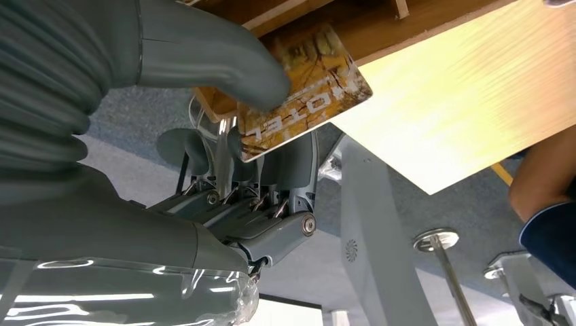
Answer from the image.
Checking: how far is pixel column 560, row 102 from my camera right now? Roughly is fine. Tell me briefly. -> It's about 0.37m away.
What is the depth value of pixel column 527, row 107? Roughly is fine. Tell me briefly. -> Its depth is about 0.37m.
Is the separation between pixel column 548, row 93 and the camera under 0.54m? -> Yes
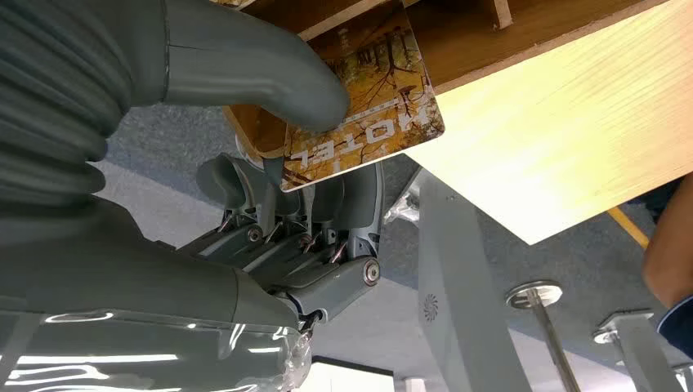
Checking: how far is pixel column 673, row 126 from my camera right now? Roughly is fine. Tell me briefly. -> It's about 0.35m away.
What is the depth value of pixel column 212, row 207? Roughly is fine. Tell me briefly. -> Its depth is about 1.42m.
